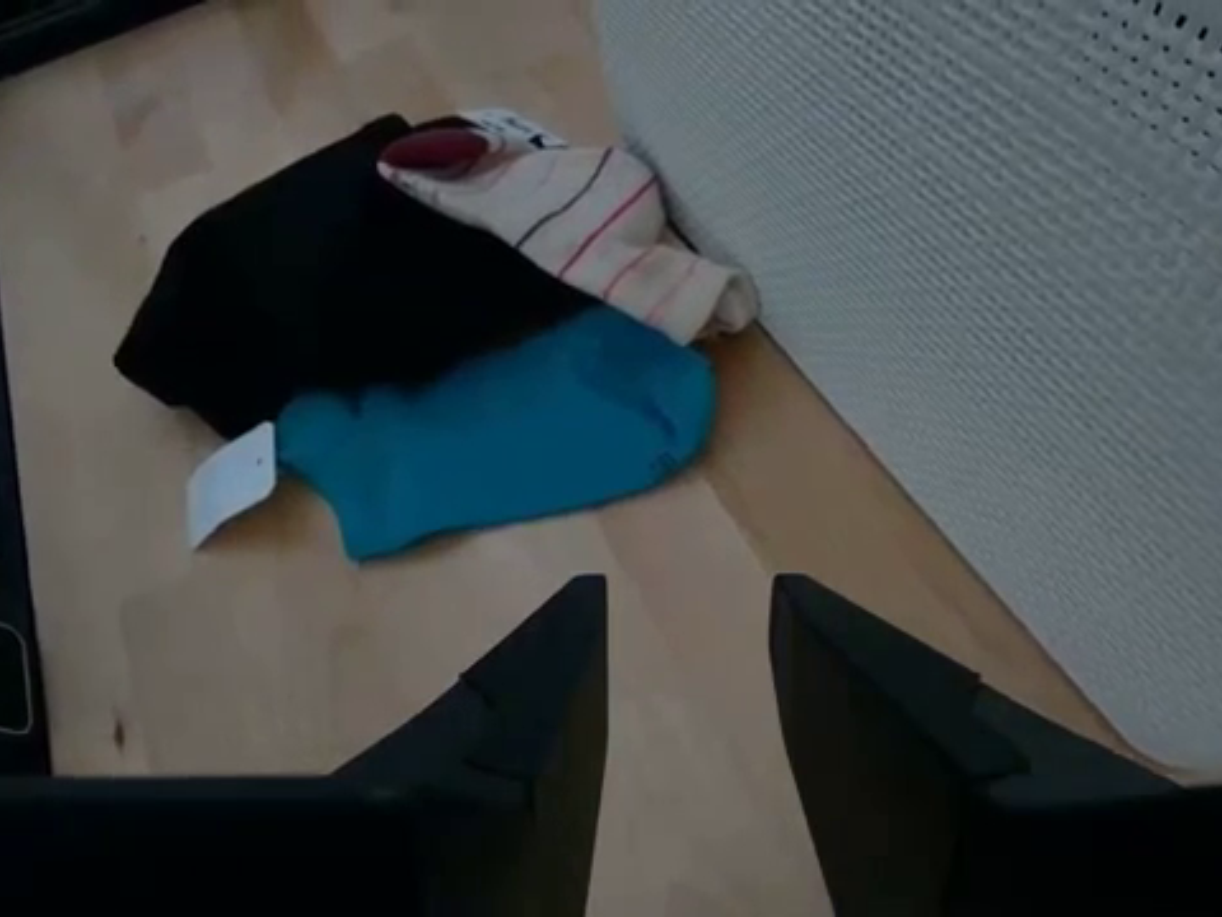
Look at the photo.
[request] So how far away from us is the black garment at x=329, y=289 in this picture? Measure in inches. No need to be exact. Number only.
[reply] 13
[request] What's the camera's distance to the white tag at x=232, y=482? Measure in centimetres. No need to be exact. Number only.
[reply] 32
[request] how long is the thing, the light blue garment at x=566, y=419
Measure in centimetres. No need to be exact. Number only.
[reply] 16
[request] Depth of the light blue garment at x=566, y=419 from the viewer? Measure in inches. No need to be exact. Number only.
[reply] 13
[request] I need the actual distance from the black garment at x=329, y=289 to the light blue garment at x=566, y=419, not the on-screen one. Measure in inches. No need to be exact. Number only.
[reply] 4
